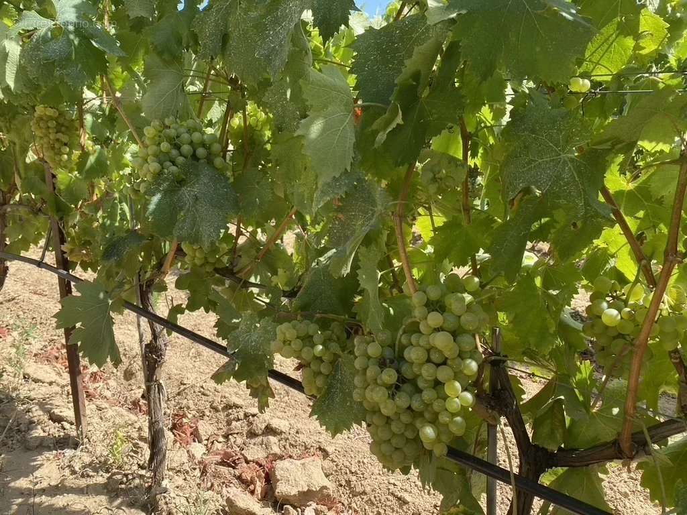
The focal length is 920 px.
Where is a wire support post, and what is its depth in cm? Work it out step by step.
Location: (68, 331)
Edges: (47, 164), (82, 438)
Apparent span = √((82 - 47)² + (438 - 164)²) = 276 px
True span ≈ 75.1 cm
Distance from the camera = focal length × true span / apparent span = 920 × 75.1 / 276 = 250.3 cm
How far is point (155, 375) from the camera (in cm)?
223.6
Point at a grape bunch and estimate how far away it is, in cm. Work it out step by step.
Location: (422, 373)
Edges: (384, 465), (468, 275)
Apparent span = √((468 - 384)² + (465 - 275)²) = 208 px
True span ≈ 24.6 cm
Distance from the camera = focal length × true span / apparent span = 920 × 24.6 / 208 = 108.8 cm
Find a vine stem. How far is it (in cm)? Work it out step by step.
Location: (465, 185)
Edges: (461, 117), (473, 275)
Apparent span = √((473 - 461)² + (275 - 117)²) = 158 px
True span ≈ 21.6 cm
Distance from the camera = focal length × true span / apparent span = 920 × 21.6 / 158 = 125.8 cm
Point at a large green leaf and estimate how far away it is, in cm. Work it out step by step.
Location: (328, 123)
Edges: (327, 66), (330, 178)
Apparent span = √((330 - 327)² + (178 - 66)²) = 112 px
True span ≈ 12.7 cm
Distance from the camera = focal length × true span / apparent span = 920 × 12.7 / 112 = 104.3 cm
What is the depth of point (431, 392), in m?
1.07
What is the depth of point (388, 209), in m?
1.13
